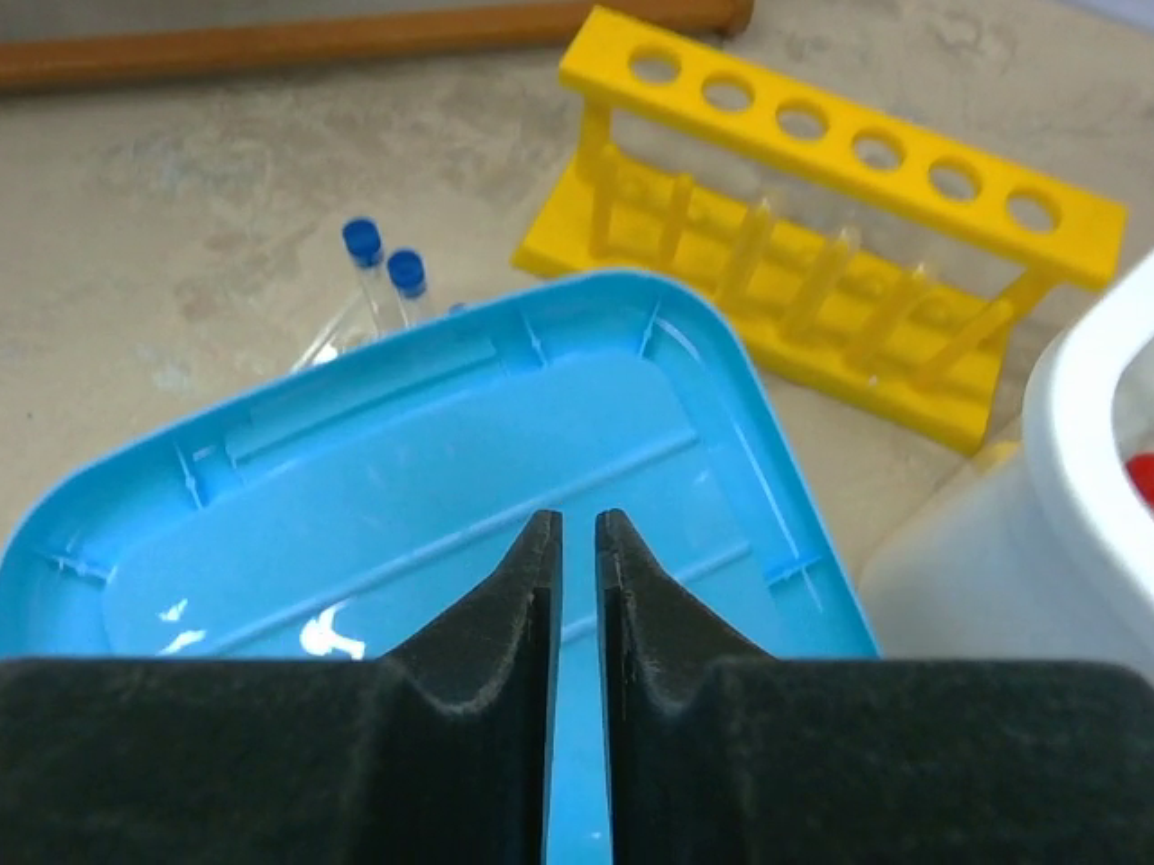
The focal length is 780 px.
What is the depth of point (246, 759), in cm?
3.2
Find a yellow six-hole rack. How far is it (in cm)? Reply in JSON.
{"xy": [851, 323], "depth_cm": 35.9}
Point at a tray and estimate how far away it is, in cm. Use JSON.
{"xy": [278, 532], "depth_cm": 23.5}
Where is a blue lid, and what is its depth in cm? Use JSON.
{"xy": [406, 269], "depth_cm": 27.5}
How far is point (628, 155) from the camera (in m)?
0.41
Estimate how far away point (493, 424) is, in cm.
25.0
